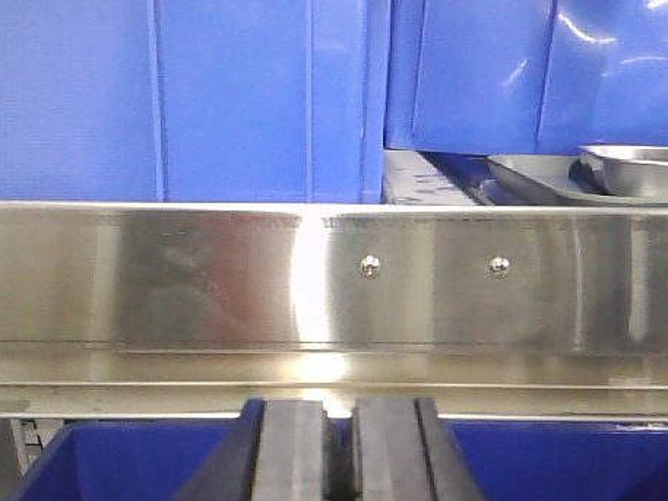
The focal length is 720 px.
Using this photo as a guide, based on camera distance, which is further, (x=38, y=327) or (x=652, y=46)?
(x=652, y=46)

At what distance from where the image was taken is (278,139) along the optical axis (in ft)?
1.06

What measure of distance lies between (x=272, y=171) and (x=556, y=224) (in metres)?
0.13

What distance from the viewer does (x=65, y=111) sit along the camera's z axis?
1.025 ft

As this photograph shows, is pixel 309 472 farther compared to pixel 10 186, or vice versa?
pixel 10 186

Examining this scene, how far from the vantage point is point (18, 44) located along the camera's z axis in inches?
11.91

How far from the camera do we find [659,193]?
0.42m

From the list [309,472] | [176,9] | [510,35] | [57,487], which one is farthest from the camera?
[57,487]

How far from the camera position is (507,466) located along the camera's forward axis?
34.45 inches

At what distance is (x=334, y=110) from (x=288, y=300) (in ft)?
0.29

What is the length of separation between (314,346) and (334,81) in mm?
119

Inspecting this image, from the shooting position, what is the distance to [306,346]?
12.85 inches

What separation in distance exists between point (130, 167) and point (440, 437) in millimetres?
254

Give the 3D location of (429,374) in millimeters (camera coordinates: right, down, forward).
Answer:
(44, 57, 333)

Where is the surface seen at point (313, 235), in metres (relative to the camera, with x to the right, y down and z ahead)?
(-0.009, -0.006, 0.311)

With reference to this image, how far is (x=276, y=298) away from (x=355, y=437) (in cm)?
22.0

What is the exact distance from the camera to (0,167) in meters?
0.32

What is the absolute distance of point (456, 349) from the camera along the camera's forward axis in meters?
0.33

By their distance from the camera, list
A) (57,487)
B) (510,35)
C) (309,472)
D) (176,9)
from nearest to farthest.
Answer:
(309,472) → (176,9) → (510,35) → (57,487)

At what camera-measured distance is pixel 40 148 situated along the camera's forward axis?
0.32 meters

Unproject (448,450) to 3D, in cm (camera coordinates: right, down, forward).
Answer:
(1.5, 2.7, 9.8)

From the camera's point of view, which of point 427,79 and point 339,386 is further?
point 427,79

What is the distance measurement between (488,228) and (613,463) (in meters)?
0.69
